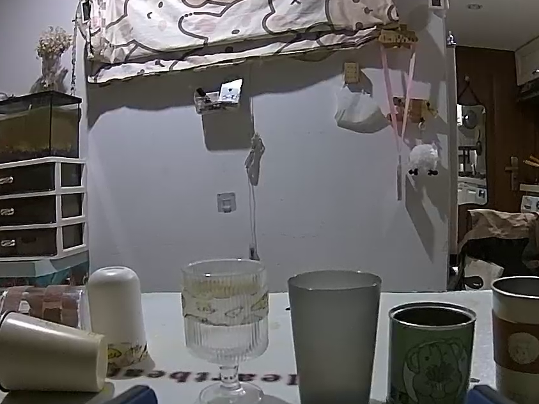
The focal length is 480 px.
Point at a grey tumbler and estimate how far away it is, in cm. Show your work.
Location: (335, 307)
Edges: (294, 344), (374, 344)
Span in pixels = 374 - 294 = 80 px
True span ≈ 6.3 cm
Distance = focal length · true span / span in pixels = 480 · 6.3 / 80 = 37.8 cm
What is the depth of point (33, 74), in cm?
128.2
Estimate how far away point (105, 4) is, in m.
1.206
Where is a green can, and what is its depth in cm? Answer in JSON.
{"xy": [431, 336], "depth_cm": 34.9}
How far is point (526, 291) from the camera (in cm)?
40.0
